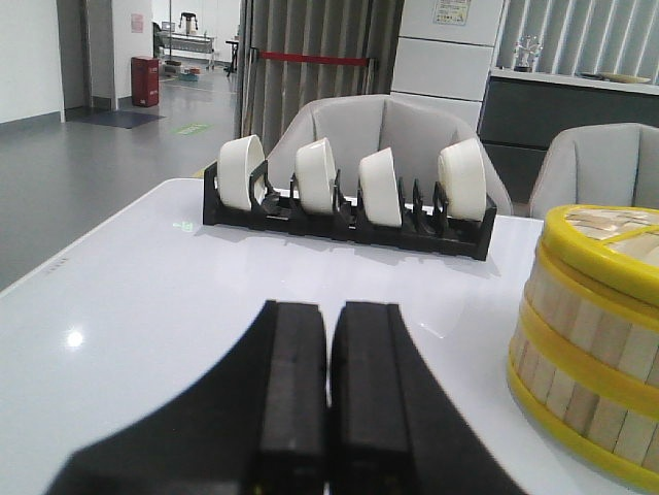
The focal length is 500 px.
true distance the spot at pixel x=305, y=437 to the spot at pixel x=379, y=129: 1023 mm.
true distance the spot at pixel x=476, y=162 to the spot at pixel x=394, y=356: 623 mm.
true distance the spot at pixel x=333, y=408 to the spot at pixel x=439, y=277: 572 mm.
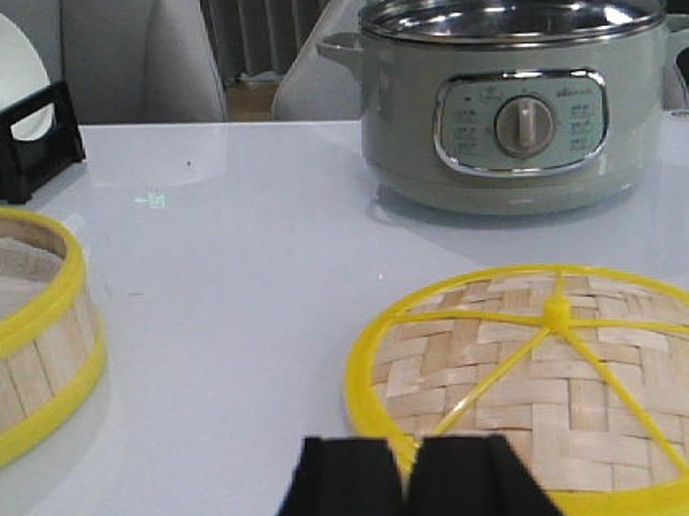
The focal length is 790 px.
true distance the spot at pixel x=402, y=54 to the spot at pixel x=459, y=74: 48 mm.
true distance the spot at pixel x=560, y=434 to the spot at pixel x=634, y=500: 41 mm.
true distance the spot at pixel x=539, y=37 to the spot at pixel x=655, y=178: 210 mm.
